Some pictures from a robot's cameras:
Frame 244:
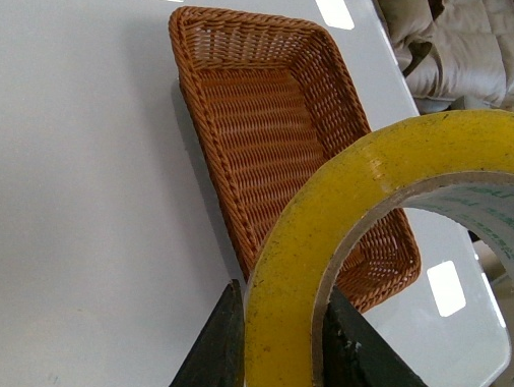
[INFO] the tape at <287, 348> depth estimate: 8.4 centimeters
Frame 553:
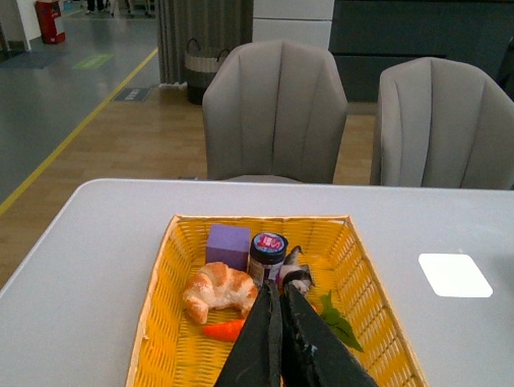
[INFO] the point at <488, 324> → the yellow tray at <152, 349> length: 43.7 centimeters
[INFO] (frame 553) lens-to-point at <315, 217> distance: 63.0 centimeters
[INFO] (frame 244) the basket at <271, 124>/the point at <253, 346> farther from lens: the basket at <271, 124>
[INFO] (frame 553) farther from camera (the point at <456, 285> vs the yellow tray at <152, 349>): the point at <456, 285>
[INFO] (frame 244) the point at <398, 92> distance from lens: 73.1 centimeters
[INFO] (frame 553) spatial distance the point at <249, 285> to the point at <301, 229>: 14.8 centimeters
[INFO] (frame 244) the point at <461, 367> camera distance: 55.2 centimeters
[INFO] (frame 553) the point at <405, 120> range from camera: 116.6 centimeters
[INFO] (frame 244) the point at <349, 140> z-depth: 51.9 centimeters
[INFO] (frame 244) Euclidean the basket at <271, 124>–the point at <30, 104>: 25.8 centimeters
